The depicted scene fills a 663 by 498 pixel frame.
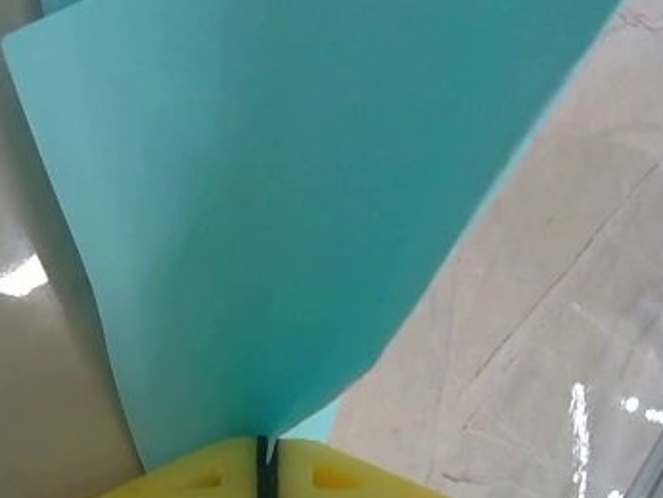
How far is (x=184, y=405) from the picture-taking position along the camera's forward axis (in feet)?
0.27

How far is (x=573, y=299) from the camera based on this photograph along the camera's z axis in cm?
16.8

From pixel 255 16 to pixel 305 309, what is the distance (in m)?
0.03

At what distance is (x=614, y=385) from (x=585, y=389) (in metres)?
0.02

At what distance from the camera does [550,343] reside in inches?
6.45

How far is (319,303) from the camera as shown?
0.283 feet

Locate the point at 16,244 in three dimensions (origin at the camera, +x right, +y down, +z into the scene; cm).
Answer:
(-2.9, 0.0, 6.6)

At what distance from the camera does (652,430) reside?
233 millimetres

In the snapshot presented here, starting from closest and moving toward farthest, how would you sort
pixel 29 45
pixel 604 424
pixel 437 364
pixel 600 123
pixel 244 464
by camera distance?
1. pixel 29 45
2. pixel 244 464
3. pixel 437 364
4. pixel 600 123
5. pixel 604 424

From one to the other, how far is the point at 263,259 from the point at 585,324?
4.54 inches

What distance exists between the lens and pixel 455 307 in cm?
13.0

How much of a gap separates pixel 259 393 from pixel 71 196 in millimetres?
34

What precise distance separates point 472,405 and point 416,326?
2.8 centimetres

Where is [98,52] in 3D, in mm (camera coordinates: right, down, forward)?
(-21, -18, 65)

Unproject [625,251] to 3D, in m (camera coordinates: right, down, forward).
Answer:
(0.070, 0.000, 0.187)

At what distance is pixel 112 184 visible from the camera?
0.07 m

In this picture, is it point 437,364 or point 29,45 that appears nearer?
point 29,45

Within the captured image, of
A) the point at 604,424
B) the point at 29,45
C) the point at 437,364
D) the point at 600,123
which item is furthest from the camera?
the point at 604,424

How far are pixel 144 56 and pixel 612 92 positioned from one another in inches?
4.82

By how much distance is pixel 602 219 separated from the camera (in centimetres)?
17.2

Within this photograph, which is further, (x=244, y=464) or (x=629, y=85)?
(x=629, y=85)

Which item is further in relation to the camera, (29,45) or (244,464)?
(244,464)

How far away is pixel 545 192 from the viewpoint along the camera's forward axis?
0.15m
